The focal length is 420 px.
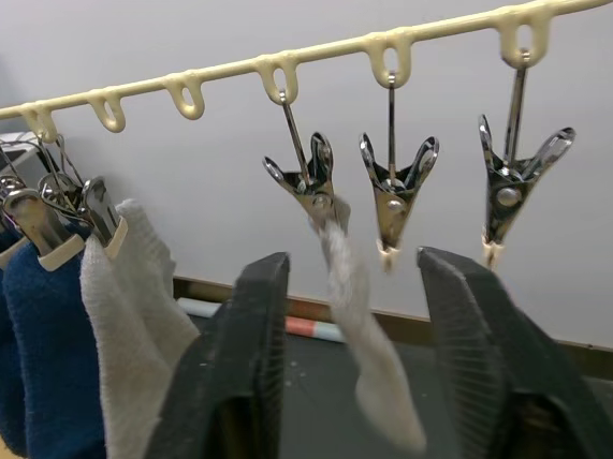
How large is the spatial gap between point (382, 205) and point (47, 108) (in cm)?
15.6

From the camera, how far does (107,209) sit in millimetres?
213

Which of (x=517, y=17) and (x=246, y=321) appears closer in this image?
(x=246, y=321)

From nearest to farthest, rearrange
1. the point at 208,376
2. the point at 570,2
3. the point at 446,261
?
the point at 208,376 → the point at 446,261 → the point at 570,2

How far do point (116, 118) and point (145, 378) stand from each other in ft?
0.382

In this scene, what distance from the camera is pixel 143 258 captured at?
0.780 ft

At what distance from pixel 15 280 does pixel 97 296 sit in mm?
57

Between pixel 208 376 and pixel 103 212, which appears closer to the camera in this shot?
pixel 208 376

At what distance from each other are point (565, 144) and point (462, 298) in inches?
5.80

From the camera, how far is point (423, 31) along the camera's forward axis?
15.9 cm

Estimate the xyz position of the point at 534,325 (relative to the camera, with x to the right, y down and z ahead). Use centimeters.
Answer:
(3.9, 1.6, 7.1)

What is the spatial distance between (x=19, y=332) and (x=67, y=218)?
0.197ft

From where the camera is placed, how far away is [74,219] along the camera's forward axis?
0.199 meters

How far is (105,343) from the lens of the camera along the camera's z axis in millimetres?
180

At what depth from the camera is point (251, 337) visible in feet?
0.225

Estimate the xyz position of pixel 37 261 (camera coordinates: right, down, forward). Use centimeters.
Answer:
(-13.2, 1.5, 20.8)

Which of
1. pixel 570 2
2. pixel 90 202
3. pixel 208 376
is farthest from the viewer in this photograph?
pixel 90 202

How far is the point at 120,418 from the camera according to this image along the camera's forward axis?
0.182m

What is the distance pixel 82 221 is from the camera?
20.1 cm

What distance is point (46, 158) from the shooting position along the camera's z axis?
3.153 feet

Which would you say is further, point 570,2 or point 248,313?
point 570,2

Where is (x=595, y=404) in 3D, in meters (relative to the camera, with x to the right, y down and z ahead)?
(0.044, 0.027, 0.062)
